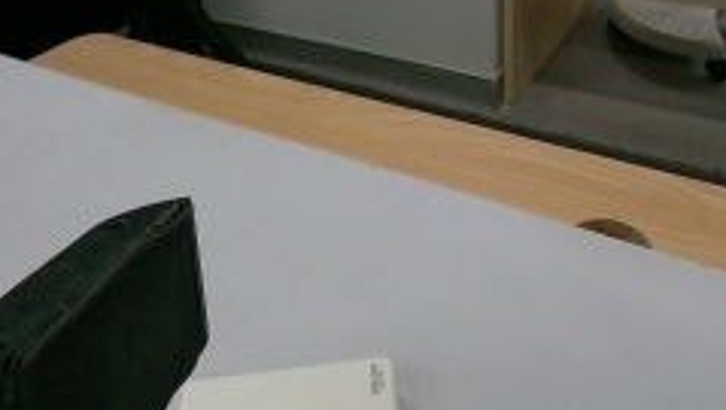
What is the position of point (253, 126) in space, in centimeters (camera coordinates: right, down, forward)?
(-8.0, -6.0, 51.1)

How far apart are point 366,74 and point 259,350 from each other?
148.6cm

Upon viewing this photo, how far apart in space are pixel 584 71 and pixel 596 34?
0.230 metres

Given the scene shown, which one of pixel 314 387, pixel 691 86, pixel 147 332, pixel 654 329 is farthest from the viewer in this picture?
pixel 691 86

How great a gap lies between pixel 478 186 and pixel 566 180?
0.190 ft

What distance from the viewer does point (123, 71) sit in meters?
0.606

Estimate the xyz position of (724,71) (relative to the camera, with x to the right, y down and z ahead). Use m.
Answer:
(0.925, -0.342, 1.575)

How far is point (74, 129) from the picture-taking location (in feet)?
1.634

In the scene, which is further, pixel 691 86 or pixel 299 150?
pixel 691 86

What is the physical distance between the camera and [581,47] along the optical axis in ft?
5.872

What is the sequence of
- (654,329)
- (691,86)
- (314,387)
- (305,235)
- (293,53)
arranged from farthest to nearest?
1. (293,53)
2. (691,86)
3. (305,235)
4. (654,329)
5. (314,387)

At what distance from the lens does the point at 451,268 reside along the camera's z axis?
13.49 inches

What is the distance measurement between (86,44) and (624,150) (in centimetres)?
108.5

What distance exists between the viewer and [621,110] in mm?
1527

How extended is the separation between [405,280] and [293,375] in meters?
0.087

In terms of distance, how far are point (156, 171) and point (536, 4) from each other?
1329 mm

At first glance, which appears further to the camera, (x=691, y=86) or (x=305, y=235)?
(x=691, y=86)

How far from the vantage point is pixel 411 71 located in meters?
1.668

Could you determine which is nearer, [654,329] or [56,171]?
[654,329]

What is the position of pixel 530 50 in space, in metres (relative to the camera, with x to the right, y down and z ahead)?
(0.423, -0.391, 1.616)

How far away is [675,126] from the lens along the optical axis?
1.450m

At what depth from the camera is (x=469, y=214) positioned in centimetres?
37.3

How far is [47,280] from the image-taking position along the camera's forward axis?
7.6 cm
